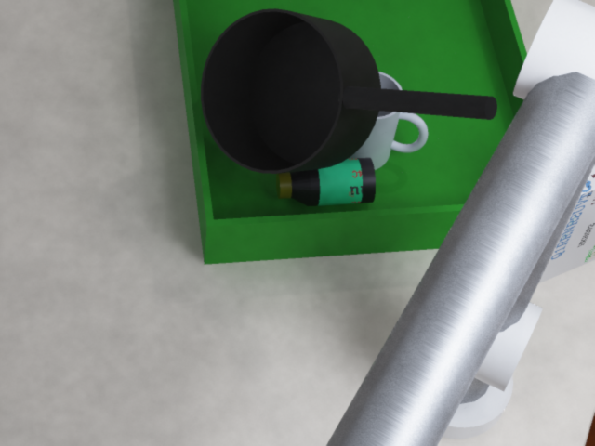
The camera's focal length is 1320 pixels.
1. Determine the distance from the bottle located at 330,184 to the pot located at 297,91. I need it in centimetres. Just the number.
11
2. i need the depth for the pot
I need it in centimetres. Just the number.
145
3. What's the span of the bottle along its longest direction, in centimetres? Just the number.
11
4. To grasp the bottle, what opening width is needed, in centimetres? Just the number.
4
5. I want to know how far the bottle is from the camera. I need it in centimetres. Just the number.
145
